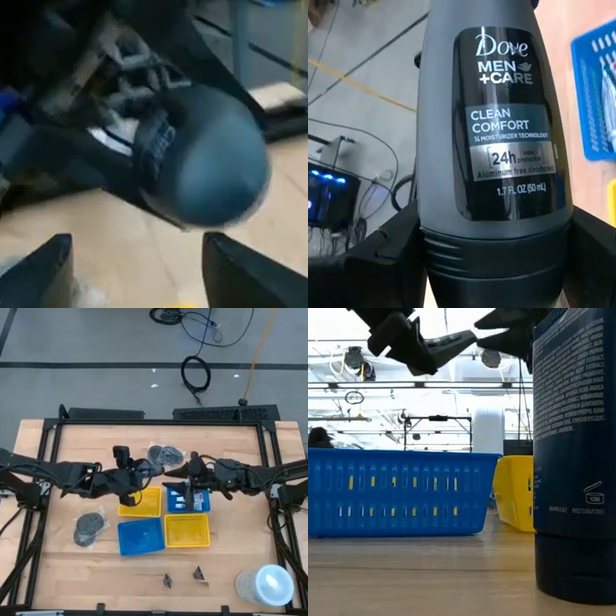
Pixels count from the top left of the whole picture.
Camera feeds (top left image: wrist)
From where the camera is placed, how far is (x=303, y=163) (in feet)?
1.957

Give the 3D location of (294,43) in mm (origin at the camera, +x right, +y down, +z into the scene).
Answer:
(1007, -798, 3497)

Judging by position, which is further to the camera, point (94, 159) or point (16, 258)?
point (16, 258)

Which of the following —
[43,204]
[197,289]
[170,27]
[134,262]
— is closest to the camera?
[170,27]

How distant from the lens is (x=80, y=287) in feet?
1.477

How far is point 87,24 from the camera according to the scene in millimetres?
188

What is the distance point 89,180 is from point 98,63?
53mm

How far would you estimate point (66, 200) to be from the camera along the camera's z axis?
59.3cm

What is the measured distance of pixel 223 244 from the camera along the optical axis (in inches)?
3.87

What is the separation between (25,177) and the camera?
18.3cm

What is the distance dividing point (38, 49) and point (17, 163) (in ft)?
0.155

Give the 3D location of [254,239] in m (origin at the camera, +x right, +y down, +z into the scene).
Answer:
(0.102, 0.089, 0.485)

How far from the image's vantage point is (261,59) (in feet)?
10.922

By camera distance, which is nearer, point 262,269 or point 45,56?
point 262,269

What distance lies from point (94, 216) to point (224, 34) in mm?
3287

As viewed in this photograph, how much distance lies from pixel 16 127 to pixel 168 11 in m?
0.076

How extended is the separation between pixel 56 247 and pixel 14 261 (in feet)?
1.354

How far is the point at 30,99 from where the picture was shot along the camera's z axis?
0.624ft

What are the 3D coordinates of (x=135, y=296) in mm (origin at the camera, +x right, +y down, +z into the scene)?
(-18, 137, 432)

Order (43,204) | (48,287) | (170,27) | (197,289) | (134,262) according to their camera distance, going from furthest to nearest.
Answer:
(43,204) > (134,262) > (197,289) > (170,27) > (48,287)

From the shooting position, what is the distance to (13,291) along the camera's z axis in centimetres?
7.0

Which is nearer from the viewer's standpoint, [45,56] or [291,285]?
[291,285]

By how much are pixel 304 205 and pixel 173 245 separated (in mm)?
154
